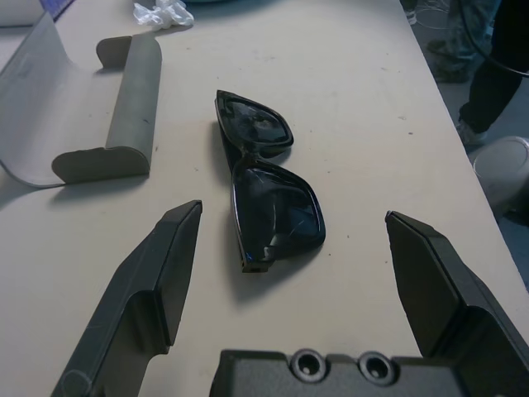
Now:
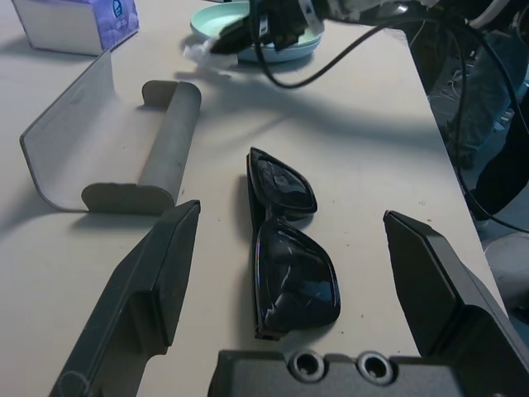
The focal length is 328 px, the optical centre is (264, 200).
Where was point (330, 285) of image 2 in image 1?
[313, 212]
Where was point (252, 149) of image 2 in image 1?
[219, 92]
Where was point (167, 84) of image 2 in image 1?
[121, 41]
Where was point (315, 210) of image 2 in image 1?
[292, 143]
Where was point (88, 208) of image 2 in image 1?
[64, 181]
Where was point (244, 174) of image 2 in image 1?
[215, 119]
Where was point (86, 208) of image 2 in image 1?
[62, 182]
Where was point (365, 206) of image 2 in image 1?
[343, 131]
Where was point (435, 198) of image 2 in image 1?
[414, 110]
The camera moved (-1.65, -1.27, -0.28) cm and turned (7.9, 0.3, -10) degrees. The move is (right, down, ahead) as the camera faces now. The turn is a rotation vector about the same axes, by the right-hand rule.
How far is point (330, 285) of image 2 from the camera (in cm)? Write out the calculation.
Match in image 1: (313, 212)
Lens distortion: small
With the camera's turn undone = (313, 212) rotated by (-7.9, -0.3, 10) degrees = (305, 266)
Disparity in x = 305 - 330 = -25 px
Pixels from centre = 305 - 264 = 41 px
Depth = (focal length × move right - pixels from centre × move ahead) / disparity = (328 × (-1.65) - 41 × (-0.28)) / (-25) = (-541.2 - (-11.48)) / (-25) = -529.72 / (-25) = 21.2 cm
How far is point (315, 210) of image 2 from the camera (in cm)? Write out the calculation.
Match in image 1: (292, 143)
Lens distortion: small
With the camera's turn undone = (292, 143) rotated by (-7.9, -0.3, 10) degrees = (295, 194)
Disparity in x = 295 - 315 = -20 px
Pixels from centre = 295 - 264 = 31 px
Depth = (focal length × move right - pixels from centre × move ahead) / disparity = (328 × (-1.65) - 31 × (-0.28)) / (-20) = (-541.2 - (-8.68)) / (-20) = -532.52 / (-20) = 26.6 cm
